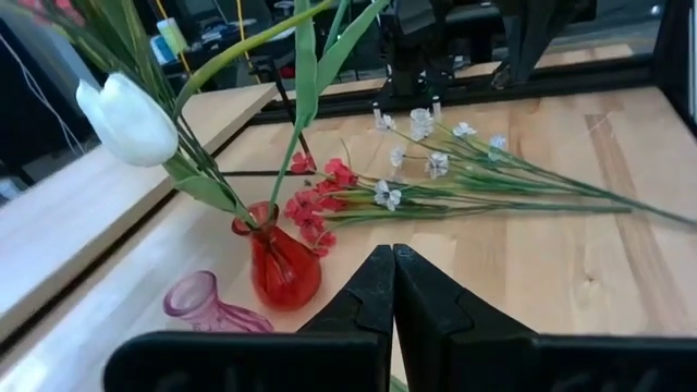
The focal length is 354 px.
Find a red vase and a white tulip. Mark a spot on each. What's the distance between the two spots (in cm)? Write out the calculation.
Red vase: pixel (285, 267), depth ≈ 32.9 cm
White tulip: pixel (130, 120), depth ≈ 16.8 cm
Difference in the image plane ≈ 11.1 cm
Depth difference = 32.9 − 16.8 = 16.1 cm
Straight-line distance = √(difference in the image plane² + depth difference²) = √(11.1² + 16.1²) = 19.6 cm
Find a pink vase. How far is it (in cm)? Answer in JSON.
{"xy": [207, 305], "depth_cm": 23.4}
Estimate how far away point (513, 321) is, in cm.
6.1
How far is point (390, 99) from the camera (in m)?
0.638
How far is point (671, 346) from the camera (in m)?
0.034
